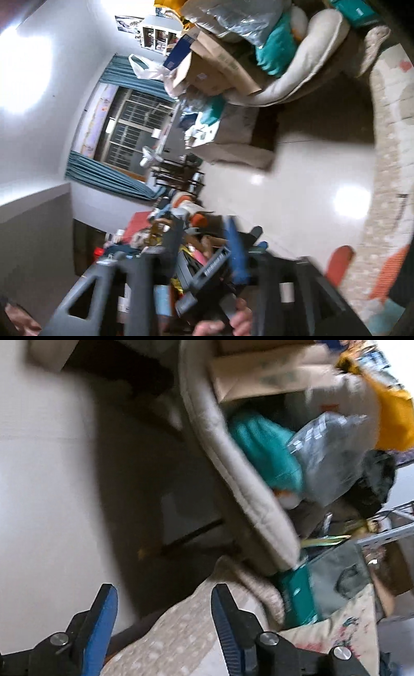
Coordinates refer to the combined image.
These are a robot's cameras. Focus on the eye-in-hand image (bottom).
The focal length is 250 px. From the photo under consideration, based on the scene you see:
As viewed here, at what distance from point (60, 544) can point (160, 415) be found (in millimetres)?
841

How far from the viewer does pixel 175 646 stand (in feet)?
1.138

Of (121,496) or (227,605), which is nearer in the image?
(227,605)

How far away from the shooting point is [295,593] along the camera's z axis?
632 millimetres

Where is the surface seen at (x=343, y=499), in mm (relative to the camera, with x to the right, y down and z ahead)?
(605, -45, 999)

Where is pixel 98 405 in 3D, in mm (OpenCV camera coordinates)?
(-385, -386, 818)

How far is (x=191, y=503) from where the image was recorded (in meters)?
1.173

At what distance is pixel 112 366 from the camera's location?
83.4cm

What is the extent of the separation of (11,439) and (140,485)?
0.490 m

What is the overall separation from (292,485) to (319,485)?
16.0 cm

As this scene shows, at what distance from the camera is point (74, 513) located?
2.027 feet

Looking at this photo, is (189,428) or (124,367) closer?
(189,428)

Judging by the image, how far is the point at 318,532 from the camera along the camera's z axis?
91.6cm

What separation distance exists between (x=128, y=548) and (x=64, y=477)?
11.70 inches

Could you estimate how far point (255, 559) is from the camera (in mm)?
597

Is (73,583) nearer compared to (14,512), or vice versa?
(14,512)

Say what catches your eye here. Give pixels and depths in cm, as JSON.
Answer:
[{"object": "patchwork quilt", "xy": [150, 667], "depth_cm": 29.5}, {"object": "beige padded seat", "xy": [232, 477], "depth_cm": 55.8}]

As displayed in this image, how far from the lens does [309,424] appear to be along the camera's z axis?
0.606 m
